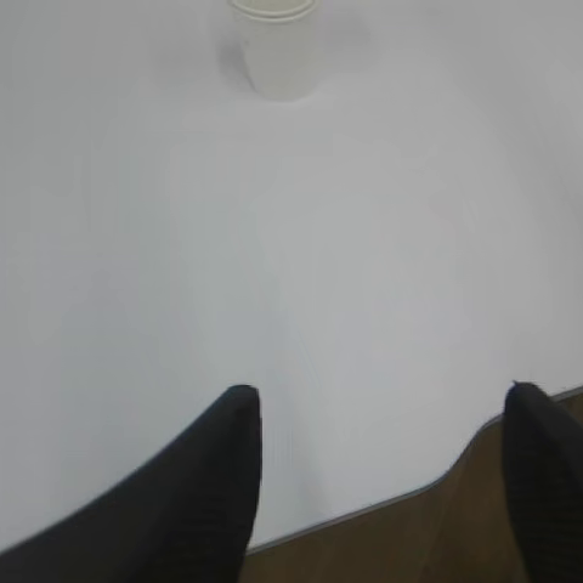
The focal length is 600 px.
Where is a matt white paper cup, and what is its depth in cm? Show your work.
Location: (278, 29)
Edge pixels: (243, 50), (317, 50)
Span in the image = 317 - 243 = 74 px
Physical span ~ 5.5 cm
Distance = focal length * physical span / span in the image = 600 * 5.5 / 74 = 44.6 cm
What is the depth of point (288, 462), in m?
0.331
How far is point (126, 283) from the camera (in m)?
0.388
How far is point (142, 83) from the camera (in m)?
0.484
